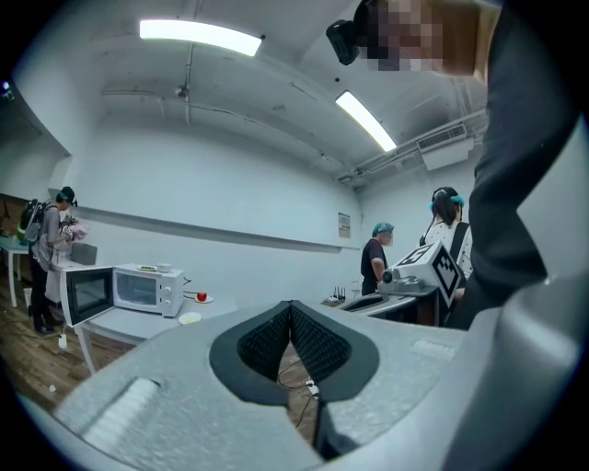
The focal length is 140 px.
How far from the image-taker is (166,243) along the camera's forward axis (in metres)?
1.44

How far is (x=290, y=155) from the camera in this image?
2.45m

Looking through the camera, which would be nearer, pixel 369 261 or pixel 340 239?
pixel 369 261

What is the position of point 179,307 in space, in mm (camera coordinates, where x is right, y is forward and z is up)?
(-743, 687, -493)

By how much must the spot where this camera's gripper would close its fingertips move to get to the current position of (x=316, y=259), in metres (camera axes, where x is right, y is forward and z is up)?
(0.420, 2.454, -0.468)

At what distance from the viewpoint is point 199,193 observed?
63.60 inches

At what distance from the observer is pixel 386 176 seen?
9.152 ft

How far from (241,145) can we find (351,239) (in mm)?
2897

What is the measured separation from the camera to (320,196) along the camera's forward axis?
270.7 cm

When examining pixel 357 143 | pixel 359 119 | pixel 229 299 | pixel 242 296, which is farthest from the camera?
pixel 357 143

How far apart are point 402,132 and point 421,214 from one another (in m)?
1.60

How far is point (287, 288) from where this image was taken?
220.9 centimetres

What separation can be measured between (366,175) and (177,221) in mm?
3670

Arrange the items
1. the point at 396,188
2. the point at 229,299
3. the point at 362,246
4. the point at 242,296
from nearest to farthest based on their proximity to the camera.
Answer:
the point at 229,299
the point at 242,296
the point at 396,188
the point at 362,246

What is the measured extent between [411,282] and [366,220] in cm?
354.0

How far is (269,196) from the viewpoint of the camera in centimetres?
213.4

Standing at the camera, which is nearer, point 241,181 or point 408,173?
point 241,181

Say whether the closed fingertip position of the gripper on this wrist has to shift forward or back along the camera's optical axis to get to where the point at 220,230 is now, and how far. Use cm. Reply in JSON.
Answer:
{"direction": "forward", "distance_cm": 165.6}

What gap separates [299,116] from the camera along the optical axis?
5.965 ft

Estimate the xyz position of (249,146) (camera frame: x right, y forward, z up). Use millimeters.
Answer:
(-725, 2054, 1430)

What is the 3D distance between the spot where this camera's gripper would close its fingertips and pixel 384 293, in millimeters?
131

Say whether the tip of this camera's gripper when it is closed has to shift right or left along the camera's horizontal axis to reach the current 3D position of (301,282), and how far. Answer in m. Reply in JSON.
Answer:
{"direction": "right", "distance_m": 0.133}

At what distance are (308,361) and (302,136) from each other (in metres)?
2.63

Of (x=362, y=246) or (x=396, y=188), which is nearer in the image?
(x=396, y=188)

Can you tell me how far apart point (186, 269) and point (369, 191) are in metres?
4.03

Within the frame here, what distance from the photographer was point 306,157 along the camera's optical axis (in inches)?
99.53

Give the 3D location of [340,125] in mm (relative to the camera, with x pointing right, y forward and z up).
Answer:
(777, 1919, 1781)
